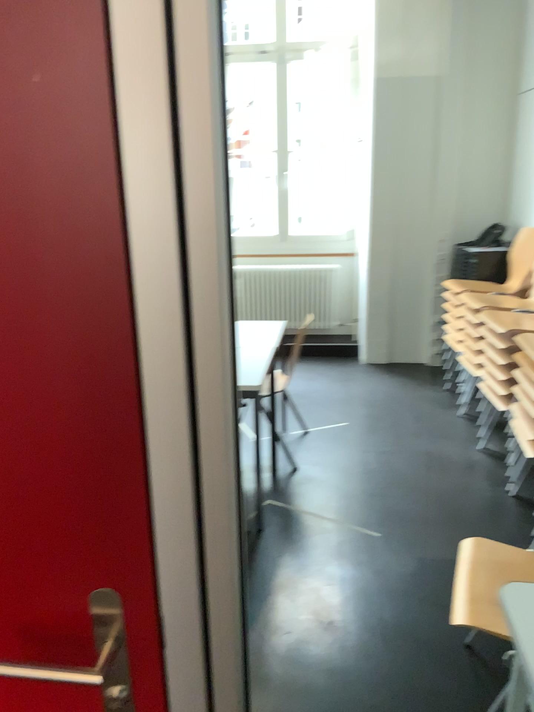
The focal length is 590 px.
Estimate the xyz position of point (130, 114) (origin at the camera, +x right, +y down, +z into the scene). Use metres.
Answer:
(-0.13, -0.22, 0.55)

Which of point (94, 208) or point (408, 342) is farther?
point (408, 342)

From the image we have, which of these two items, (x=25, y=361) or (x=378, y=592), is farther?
(x=378, y=592)

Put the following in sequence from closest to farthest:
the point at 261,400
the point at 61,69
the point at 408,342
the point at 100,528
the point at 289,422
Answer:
the point at 61,69 < the point at 100,528 < the point at 261,400 < the point at 289,422 < the point at 408,342

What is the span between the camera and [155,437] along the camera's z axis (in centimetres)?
65

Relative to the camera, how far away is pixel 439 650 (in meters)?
2.06

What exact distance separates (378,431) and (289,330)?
2.88 ft

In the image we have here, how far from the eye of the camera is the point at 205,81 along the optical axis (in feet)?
1.74

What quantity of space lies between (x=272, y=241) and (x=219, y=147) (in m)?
1.08

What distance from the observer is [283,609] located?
7.48ft

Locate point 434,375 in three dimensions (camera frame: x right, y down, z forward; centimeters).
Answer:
(64, 10, 228)

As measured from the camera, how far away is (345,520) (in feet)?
8.99

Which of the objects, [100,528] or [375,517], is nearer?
[100,528]

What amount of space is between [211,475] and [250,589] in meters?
1.87

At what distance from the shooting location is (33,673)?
0.71 metres

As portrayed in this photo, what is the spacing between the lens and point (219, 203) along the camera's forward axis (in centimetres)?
56

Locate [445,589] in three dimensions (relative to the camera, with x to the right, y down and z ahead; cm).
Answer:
(71, 96, 235)

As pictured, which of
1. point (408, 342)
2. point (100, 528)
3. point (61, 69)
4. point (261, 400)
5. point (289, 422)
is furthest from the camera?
point (408, 342)

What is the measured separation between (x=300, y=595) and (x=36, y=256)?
208cm

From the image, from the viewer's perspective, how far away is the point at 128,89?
55 centimetres

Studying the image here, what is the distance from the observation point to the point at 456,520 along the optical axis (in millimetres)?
2617

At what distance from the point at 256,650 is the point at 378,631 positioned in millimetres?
449

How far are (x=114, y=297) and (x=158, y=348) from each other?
0.22 ft
